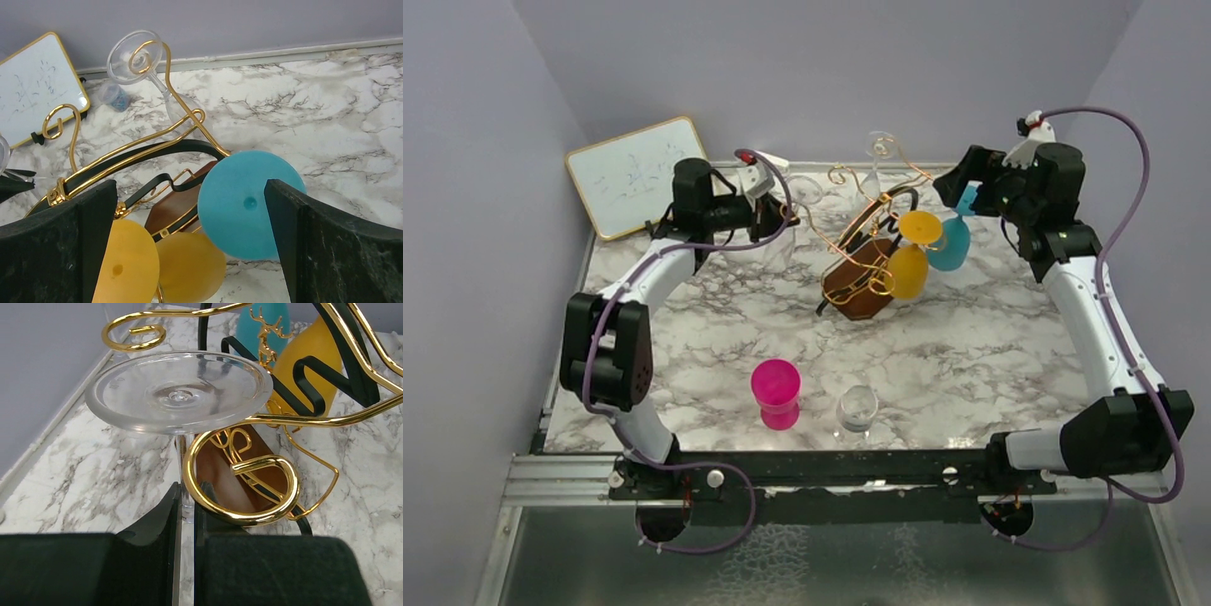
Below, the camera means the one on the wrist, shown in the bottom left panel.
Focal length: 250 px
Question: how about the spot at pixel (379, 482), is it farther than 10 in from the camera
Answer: yes

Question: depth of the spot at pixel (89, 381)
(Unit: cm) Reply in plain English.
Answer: Seen from the camera, the spot at pixel (89, 381) lies at a depth of 54.3 cm.

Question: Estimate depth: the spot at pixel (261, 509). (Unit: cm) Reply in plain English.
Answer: The camera sees the spot at pixel (261, 509) at a depth of 35.1 cm.

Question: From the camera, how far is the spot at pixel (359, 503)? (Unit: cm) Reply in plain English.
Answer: From the lens, the spot at pixel (359, 503) is about 36.6 cm away.

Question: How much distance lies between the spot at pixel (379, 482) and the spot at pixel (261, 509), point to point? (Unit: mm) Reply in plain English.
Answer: Measured in 3D, the distance from the spot at pixel (379, 482) to the spot at pixel (261, 509) is 200 mm.

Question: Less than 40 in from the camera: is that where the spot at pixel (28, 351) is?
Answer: yes

